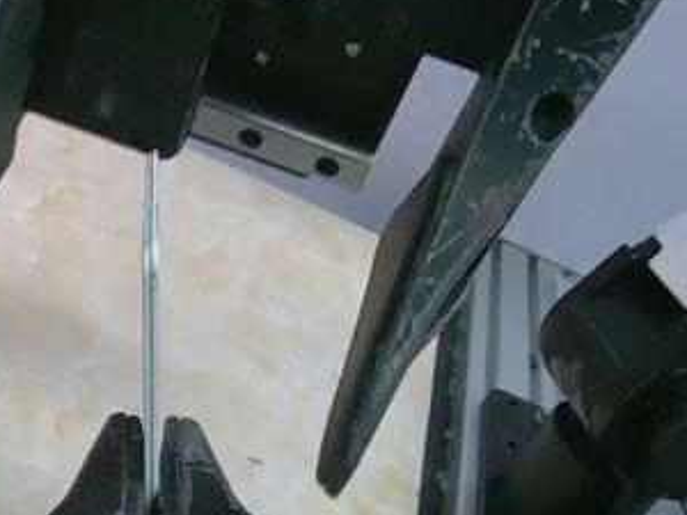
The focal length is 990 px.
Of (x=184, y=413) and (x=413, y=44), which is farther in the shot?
(x=184, y=413)

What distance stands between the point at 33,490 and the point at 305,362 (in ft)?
0.663

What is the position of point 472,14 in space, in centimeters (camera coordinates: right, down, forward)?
(2.5, -4.9, 21.1)

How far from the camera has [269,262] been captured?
2.105 ft

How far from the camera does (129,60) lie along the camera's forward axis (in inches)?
8.86

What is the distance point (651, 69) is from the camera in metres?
0.742

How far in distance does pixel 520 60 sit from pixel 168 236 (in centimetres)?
44.5

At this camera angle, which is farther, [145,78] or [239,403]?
[239,403]

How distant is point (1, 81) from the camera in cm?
19.4

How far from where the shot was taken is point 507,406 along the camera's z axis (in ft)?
1.985

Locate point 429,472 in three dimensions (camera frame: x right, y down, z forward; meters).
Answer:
(0.043, 0.115, 0.539)

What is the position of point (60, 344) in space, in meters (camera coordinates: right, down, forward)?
(-0.144, 0.044, 0.488)

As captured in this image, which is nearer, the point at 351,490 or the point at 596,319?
the point at 596,319

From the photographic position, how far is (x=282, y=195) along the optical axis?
2.381 ft

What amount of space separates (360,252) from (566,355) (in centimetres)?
24.7

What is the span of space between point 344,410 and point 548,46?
0.076m

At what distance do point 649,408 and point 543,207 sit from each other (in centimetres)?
36.7

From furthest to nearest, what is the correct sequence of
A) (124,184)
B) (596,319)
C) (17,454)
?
(124,184)
(596,319)
(17,454)

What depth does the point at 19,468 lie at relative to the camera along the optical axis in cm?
41.1

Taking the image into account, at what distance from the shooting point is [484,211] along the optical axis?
19.4 centimetres

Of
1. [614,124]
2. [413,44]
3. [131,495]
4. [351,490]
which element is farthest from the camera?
[614,124]

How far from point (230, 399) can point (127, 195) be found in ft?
0.600

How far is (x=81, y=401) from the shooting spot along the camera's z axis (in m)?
0.462
